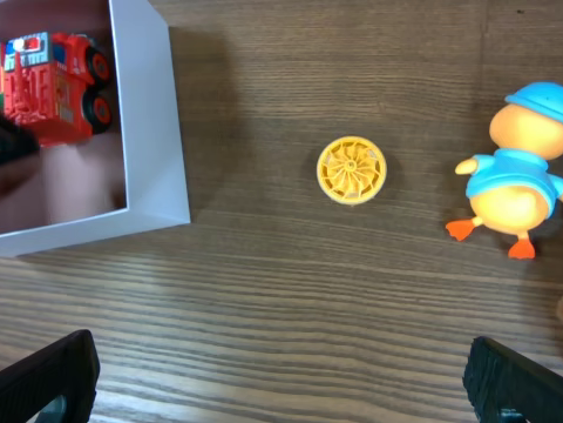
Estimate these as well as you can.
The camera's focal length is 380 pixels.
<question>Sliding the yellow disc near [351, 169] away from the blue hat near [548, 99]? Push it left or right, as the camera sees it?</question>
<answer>left</answer>
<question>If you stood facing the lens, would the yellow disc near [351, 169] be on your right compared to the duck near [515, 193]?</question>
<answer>yes</answer>
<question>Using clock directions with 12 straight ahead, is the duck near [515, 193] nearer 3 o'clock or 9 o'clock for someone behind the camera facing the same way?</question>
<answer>3 o'clock</answer>
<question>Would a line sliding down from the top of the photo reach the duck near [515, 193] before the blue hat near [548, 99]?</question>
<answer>no</answer>
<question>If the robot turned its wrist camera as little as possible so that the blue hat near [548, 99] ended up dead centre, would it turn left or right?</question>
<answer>right</answer>
